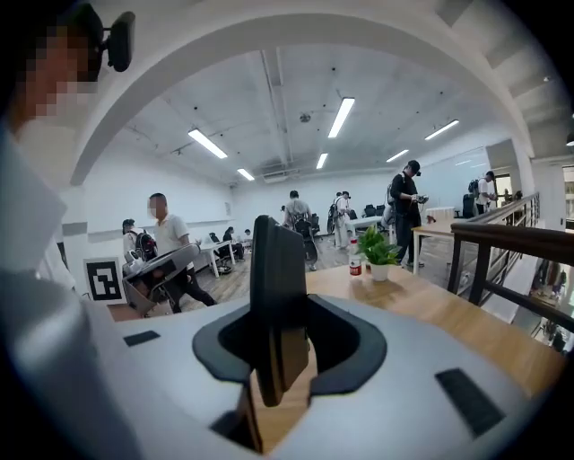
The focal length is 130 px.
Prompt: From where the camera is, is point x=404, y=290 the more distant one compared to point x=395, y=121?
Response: Nope

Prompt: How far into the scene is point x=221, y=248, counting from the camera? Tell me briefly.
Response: 4.09 metres.

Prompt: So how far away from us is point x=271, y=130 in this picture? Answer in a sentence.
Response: It's 3.06 metres away.

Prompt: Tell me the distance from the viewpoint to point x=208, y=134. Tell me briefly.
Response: Estimated at 2.59 metres.

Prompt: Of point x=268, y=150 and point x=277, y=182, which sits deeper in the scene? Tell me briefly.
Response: Point x=277, y=182, by depth.

